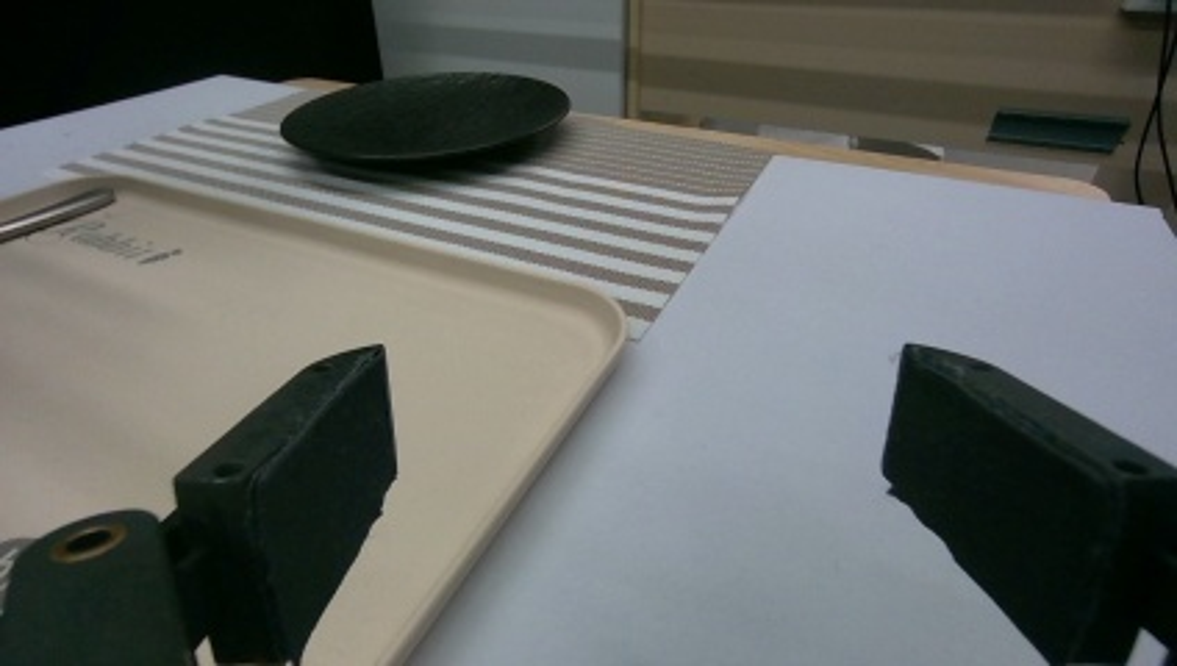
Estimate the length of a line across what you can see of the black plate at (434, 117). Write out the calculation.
Physical span ≈ 20.3 cm
Edges: (281, 135), (568, 100)
Span in pixels = sqrt((568 - 281)^2 + (135 - 100)^2) = 289 px
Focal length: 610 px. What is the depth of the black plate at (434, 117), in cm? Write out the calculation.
Depth = focal length * physical span / span in pixels = 610 * 20.3 / 289 = 42.8 cm
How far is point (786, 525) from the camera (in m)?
0.18
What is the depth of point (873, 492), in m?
0.18
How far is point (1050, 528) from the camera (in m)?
0.07
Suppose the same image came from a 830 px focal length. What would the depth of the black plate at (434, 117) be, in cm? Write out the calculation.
Depth = focal length * physical span / span in pixels = 830 * 20.3 / 289 = 58.3 cm
